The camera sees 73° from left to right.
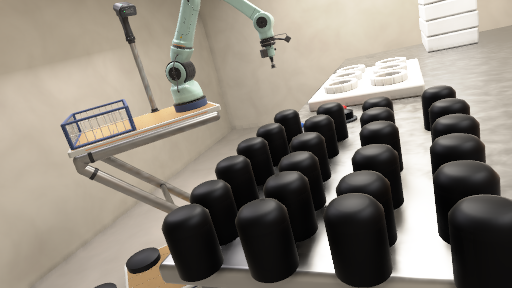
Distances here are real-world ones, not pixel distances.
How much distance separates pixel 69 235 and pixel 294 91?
10.259 ft

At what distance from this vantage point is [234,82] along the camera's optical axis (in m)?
4.923

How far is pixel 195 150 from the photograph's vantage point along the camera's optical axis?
431.0cm

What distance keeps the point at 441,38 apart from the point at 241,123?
3.237 metres

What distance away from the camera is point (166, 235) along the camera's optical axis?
1.988 feet

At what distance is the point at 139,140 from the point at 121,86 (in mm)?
2006

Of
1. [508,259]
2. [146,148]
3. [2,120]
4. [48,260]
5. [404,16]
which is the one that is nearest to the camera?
[508,259]

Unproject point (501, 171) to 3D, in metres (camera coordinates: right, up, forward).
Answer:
(0.512, -0.057, 0.718)

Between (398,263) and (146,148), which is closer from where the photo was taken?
(398,263)

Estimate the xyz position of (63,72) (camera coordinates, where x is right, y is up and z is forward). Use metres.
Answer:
(-1.551, 0.576, 2.774)

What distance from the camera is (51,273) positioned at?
2490 millimetres

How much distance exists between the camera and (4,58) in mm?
2379

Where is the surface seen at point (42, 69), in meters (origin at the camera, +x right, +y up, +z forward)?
(-1.623, 0.566, 2.618)

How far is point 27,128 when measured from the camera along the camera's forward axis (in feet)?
8.109

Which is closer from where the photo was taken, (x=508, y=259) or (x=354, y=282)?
(x=508, y=259)

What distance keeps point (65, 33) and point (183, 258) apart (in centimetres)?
286.5

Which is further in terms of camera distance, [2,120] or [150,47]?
[150,47]

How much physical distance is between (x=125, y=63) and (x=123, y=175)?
1102 millimetres

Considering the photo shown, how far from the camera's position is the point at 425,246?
1.844ft

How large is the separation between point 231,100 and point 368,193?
15.045ft

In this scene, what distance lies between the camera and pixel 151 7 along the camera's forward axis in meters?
3.831

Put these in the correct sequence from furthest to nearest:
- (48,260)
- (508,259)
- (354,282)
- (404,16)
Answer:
1. (404,16)
2. (48,260)
3. (354,282)
4. (508,259)

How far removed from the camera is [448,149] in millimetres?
619
